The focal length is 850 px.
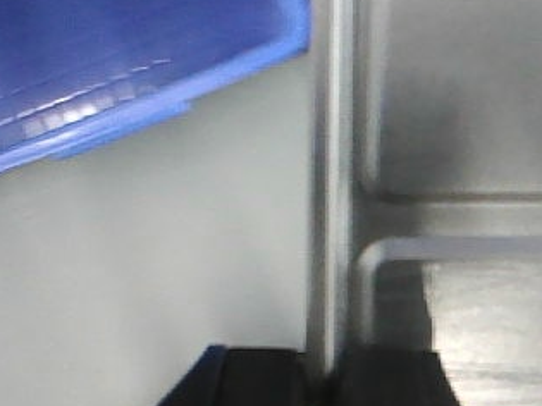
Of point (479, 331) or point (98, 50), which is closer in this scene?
point (479, 331)

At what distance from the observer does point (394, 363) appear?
0.104 m

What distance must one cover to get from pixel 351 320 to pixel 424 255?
0.59 inches

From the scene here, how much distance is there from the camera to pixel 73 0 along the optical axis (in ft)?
2.621

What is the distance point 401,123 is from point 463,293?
28 millimetres

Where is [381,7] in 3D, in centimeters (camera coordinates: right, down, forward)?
(1.4, -2.5, 11.2)

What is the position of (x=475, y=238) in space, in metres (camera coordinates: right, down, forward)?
(0.030, 0.005, 0.123)

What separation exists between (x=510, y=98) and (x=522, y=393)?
0.048m

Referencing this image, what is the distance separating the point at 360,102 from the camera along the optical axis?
116mm

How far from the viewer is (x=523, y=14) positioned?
0.373 feet

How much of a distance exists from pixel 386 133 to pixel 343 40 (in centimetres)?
1.5

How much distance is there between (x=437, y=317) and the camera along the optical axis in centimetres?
12.7

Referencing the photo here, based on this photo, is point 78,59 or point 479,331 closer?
point 479,331

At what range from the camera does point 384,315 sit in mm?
123

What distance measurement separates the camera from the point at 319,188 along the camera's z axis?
0.381ft

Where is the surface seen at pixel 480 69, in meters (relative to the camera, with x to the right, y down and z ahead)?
(0.028, -0.018, 0.115)

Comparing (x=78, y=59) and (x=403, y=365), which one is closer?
(x=403, y=365)

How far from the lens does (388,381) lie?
10.0 centimetres

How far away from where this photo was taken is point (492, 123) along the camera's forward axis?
0.118 metres
